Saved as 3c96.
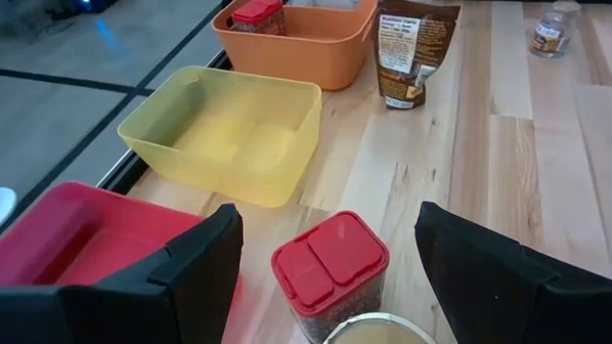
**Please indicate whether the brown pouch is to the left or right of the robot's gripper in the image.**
right

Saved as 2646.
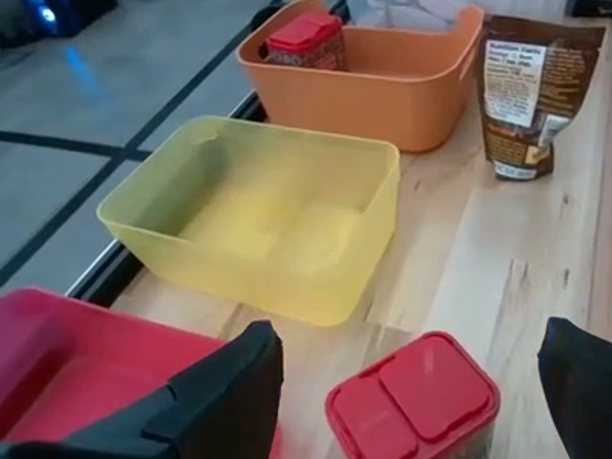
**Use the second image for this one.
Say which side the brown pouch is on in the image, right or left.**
right

